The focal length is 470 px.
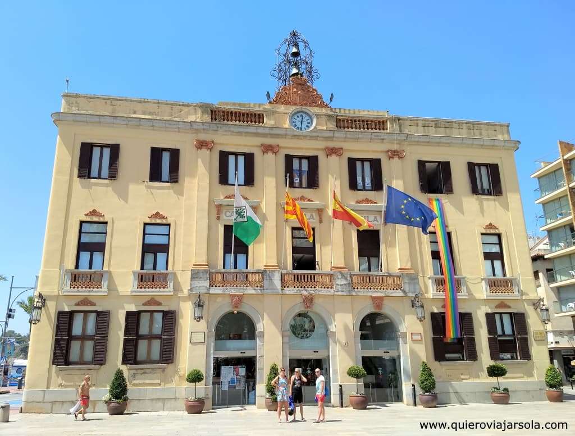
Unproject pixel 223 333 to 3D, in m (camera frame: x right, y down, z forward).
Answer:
(-3.08, 5.51, 22.47)

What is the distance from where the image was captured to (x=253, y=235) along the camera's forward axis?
2205 centimetres

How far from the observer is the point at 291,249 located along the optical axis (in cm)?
2375

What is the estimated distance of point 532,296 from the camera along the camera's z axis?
80.9 feet

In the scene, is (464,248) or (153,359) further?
(464,248)

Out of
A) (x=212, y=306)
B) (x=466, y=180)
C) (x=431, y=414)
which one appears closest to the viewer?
(x=431, y=414)

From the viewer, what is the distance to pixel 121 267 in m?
22.2

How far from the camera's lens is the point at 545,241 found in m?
52.4

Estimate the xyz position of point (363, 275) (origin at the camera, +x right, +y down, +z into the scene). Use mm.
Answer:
(3802, 2884, 23625)

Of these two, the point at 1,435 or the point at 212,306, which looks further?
the point at 212,306

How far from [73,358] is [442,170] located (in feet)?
69.2

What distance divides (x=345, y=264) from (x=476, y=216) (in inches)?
321

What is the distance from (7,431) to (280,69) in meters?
23.1

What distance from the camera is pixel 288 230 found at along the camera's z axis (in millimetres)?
23984

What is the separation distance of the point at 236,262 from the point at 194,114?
8298mm

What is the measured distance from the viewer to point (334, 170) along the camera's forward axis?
996 inches

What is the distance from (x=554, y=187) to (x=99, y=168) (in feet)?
127

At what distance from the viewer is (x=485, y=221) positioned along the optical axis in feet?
85.0

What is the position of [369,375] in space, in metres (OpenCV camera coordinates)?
(3.96, 7.65, 22.75)

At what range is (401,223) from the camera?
2291 centimetres

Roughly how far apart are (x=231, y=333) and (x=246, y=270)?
311 cm

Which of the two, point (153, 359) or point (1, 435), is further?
point (153, 359)

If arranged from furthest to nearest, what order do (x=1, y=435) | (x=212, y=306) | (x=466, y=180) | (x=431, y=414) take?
(x=466, y=180)
(x=212, y=306)
(x=431, y=414)
(x=1, y=435)
